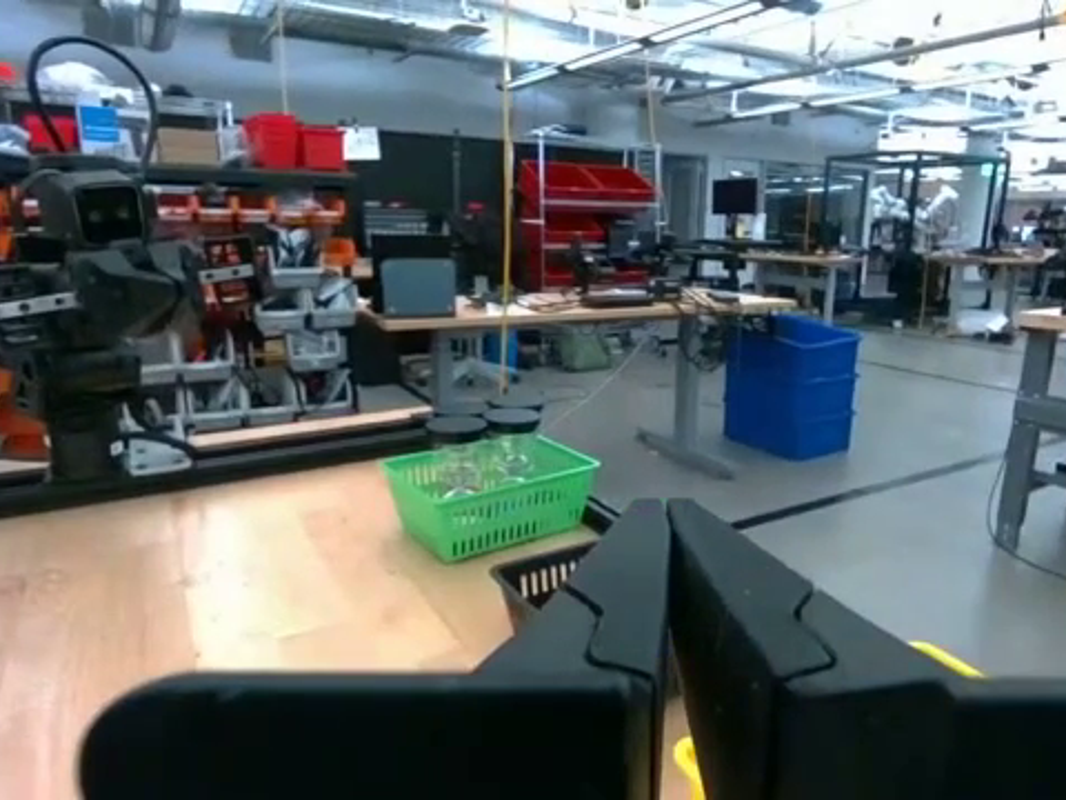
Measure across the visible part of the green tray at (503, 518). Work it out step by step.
True size ≈ 15.5 cm
Edge pixels: (399, 511), (589, 489)
Size in the image = √((589 − 399)² + (511 − 489)²) = 191 px
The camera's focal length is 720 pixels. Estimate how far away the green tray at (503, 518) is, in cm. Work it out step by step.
Depth = focal length × true size / size in the image = 720 × 15.5 / 191 = 58.4 cm
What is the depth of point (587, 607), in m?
0.070
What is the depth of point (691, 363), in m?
3.172
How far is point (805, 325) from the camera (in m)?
3.399
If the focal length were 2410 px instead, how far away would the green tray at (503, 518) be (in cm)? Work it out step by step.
Depth = focal length × true size / size in the image = 2410 × 15.5 / 191 = 195.6 cm
